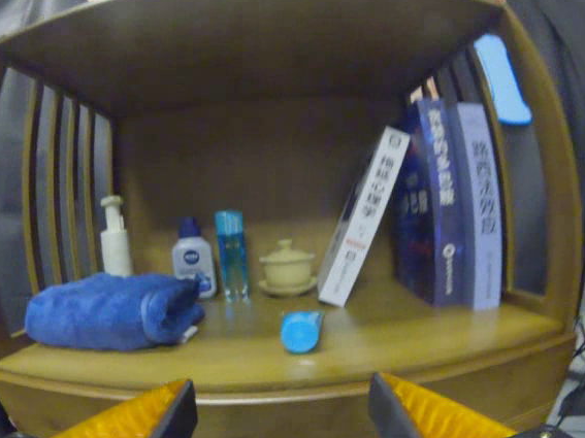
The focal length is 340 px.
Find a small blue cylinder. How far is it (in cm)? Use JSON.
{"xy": [299, 329], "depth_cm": 26.7}
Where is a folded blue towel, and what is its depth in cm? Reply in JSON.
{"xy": [114, 310], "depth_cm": 27.1}
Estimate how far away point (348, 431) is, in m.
0.208
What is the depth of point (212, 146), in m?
0.544
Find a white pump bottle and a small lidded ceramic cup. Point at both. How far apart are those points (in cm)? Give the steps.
White pump bottle: pixel (117, 238), depth ≈ 45.6 cm
Small lidded ceramic cup: pixel (287, 268), depth ≈ 46.6 cm
Difference across the image ≈ 25.5 cm
Depth difference = 46.6 - 45.6 = 1.0 cm
Total distance = √(difference across the image² + depth difference²) = √(25.5² + 1.0²) = 25.5 cm
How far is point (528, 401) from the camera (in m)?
0.216
